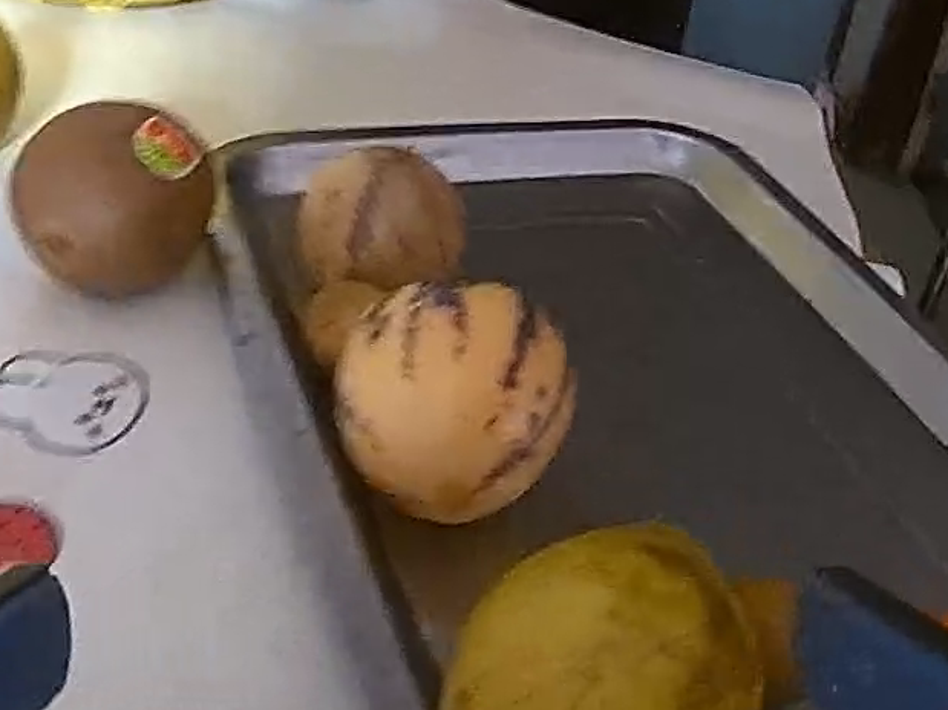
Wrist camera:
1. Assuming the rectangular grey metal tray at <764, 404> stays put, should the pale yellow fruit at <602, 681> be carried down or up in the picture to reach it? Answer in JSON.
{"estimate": "up"}
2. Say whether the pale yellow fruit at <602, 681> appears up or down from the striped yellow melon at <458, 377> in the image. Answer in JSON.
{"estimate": "down"}
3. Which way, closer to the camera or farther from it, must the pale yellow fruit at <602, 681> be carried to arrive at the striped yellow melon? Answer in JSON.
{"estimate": "farther"}
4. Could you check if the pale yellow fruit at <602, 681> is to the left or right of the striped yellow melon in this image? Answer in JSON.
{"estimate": "right"}
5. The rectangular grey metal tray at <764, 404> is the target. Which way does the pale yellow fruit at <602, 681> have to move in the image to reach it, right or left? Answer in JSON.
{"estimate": "right"}
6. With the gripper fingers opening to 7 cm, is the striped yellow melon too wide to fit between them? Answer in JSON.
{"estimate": false}
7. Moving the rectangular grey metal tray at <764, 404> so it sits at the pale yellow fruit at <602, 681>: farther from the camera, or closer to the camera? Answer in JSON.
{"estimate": "closer"}
